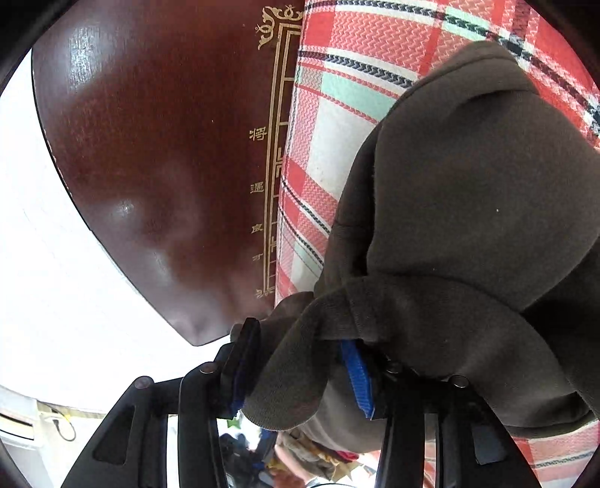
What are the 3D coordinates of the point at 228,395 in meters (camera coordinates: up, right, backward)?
(-0.049, -0.025, -0.068)

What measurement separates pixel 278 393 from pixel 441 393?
0.220 feet

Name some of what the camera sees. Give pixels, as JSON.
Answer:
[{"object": "table", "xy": [169, 158]}]

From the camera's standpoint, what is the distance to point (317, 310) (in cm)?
9.8

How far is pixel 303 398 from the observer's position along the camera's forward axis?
0.303 ft

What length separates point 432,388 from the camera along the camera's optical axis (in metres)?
0.062

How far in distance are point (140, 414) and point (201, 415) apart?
0.022 metres

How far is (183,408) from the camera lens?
5.0 centimetres

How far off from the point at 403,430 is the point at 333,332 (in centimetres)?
5.4

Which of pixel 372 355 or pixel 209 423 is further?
pixel 372 355

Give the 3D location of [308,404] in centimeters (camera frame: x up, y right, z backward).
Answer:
(-7.0, 0.4, -9.3)

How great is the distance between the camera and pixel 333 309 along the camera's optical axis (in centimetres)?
9.6

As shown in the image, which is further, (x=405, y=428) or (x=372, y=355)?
(x=372, y=355)

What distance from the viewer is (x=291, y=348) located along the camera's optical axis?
0.305 ft

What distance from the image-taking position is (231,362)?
0.259 ft

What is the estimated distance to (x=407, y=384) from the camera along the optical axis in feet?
0.217

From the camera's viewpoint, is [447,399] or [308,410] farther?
[308,410]
